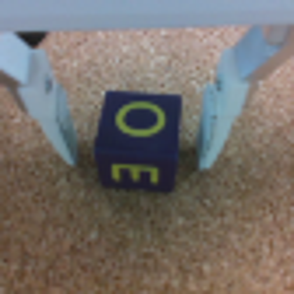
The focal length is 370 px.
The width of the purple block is 34 millimeters.
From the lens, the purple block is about 157 millimeters away.
